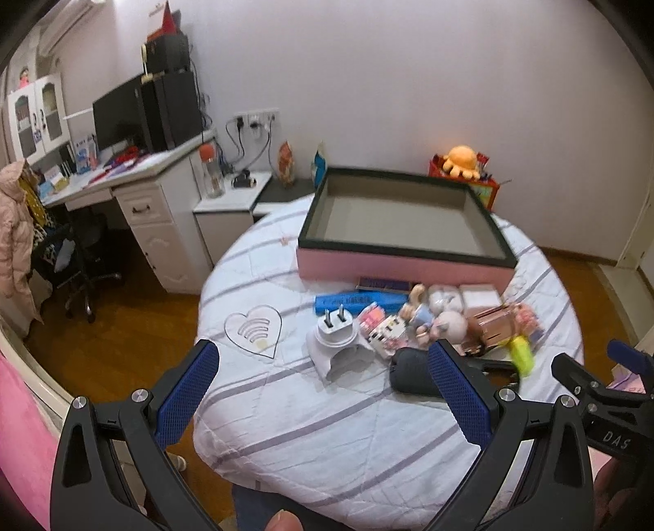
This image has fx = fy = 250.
What's the distance between the surface at [299, 482] and the surface at [267, 273]? Tell me briefly.

Straight line: 247 millimeters.

Work out how far the surface at [529, 295] is from the camera's viewpoint. Tell me briefly.

274 millimeters, roughly.

Depth reading at the surface at [231, 110]? Answer in a sentence.

Its depth is about 1063 millimeters.

What distance is the surface at [299, 482] from the camera at? Tell me briefly.

150 millimeters from the camera.

Please verify whether the lens is less than 200 millimeters from the surface at [267, 273].

no

Seen from the camera, which is farther off, the surface at [324, 158] or the surface at [342, 333]? Tell me briefly.

The surface at [324, 158].

What's the z-distance of the surface at [253, 256] from the camera? Tell me briefly.

Approximately 348 millimeters.

Please determine how far apart the surface at [324, 158] and the surface at [529, 295] are. Tell me briefly.

About 1159 millimeters apart.

